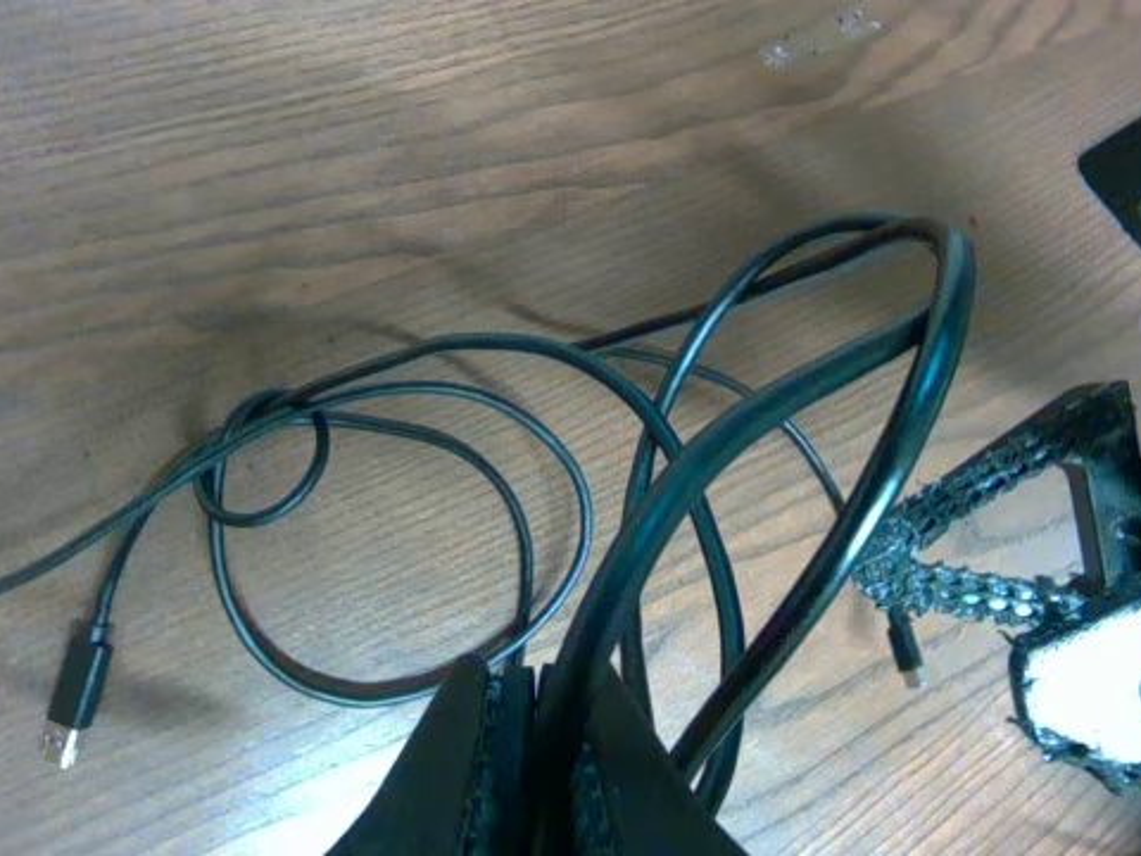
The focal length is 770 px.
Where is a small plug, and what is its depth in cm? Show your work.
Location: (89, 652)
Opposite edges: (56, 764), (97, 625)
Span in the image = sqrt((97 - 56)^2 + (764 - 625)^2) = 145 px
Real span: about 4.6 cm
Depth = focal length * real span / span in the image = 770 * 4.6 / 145 = 24.4 cm
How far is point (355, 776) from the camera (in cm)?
27.6
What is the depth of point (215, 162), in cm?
31.1
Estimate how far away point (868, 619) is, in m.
0.342
